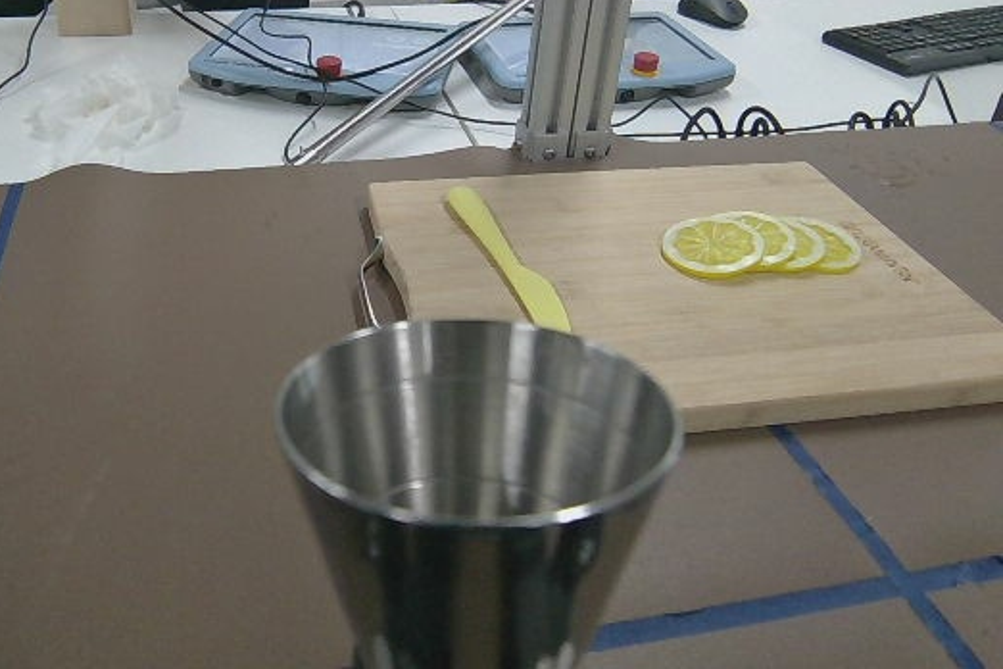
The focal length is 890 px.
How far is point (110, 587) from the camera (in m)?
0.350
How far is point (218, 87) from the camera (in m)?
1.026
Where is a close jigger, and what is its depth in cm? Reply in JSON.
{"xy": [479, 462], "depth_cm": 13.1}
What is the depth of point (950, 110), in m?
1.052
